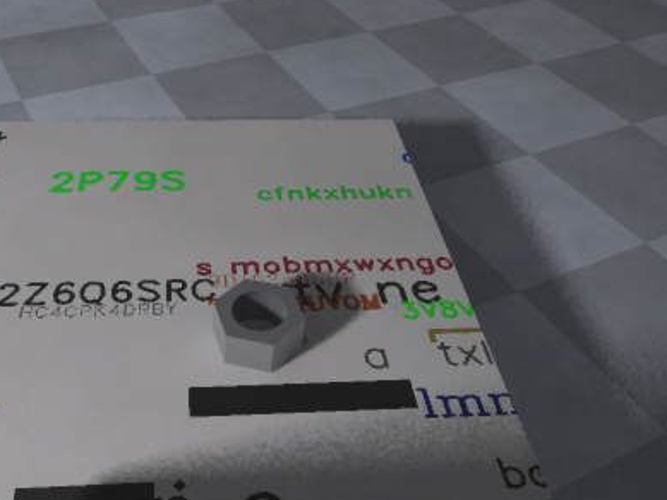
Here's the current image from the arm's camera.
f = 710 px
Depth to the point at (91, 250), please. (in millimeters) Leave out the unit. 187
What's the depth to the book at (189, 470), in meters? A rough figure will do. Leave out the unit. 0.14
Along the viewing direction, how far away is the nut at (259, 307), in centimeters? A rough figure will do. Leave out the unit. 17
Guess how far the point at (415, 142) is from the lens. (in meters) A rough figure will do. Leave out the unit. 0.29
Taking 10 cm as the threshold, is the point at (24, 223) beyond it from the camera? Yes
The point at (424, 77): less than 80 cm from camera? Yes
